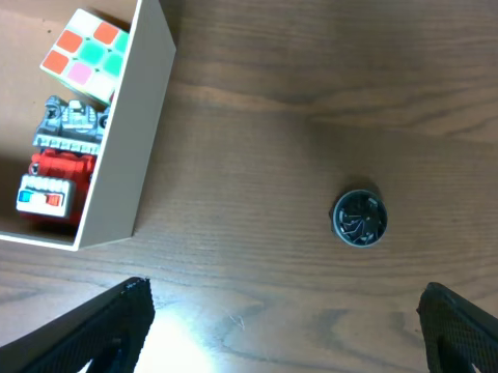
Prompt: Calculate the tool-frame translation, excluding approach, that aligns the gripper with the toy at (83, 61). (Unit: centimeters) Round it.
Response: 15 cm left and 5 cm up.

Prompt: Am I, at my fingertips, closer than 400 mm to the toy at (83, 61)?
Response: Yes.

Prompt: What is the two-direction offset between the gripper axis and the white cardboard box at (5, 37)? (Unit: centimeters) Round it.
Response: 25 cm left and 7 cm up.

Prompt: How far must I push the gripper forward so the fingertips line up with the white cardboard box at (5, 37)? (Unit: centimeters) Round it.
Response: 25 cm.

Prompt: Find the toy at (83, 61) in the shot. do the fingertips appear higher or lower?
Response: Lower.

